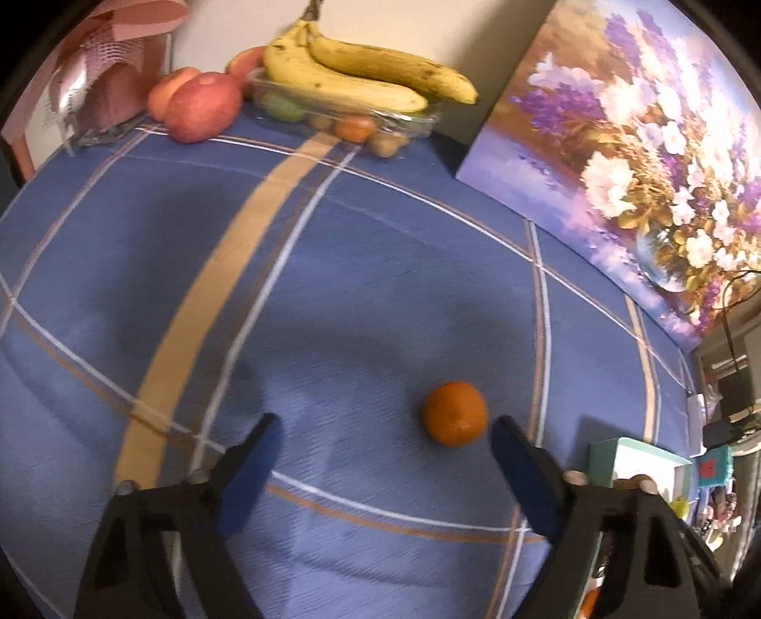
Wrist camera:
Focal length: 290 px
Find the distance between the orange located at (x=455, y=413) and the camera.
138 millimeters
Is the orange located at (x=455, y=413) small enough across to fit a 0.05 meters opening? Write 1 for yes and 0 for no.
1
